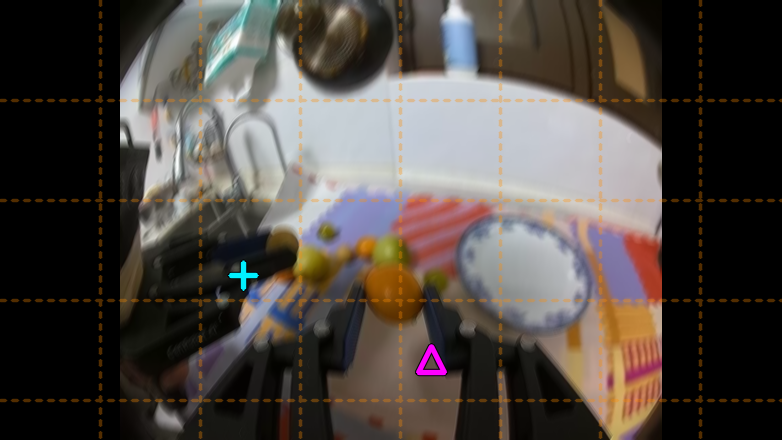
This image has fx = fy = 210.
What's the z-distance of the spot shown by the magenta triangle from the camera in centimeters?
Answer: 18 cm
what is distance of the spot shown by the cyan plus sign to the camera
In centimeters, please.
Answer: 9 cm
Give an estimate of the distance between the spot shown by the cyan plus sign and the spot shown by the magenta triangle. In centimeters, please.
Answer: 18 cm
